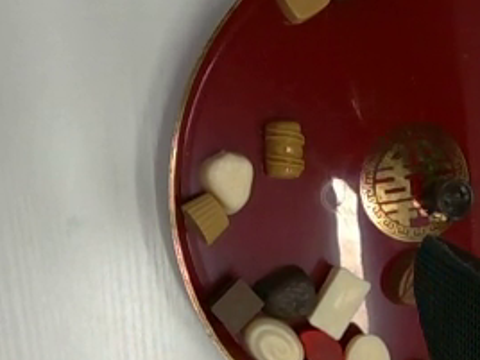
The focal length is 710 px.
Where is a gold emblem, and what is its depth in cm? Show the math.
Location: (418, 156)
Edge pixels: (388, 235), (435, 125)
Apparent size = sqrt((435 - 388)**2 + (235 - 125)**2) = 120 px
Physical size ~ 7.1 cm
Depth = focal length * physical size / apparent size = 710 * 7.1 / 120 = 42.0 cm
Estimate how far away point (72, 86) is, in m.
0.374
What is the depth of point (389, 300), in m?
0.412
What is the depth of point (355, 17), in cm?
40.3
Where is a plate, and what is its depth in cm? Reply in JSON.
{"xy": [425, 70], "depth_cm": 41.4}
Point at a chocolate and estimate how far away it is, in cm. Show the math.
Location: (287, 291)
Edge pixels: (277, 268), (298, 320)
Apparent size = sqrt((298 - 277)**2 + (320 - 268)**2) = 56 px
Physical size ~ 3.0 cm
Depth = focal length * physical size / apparent size = 710 * 3.0 / 56 = 38.0 cm
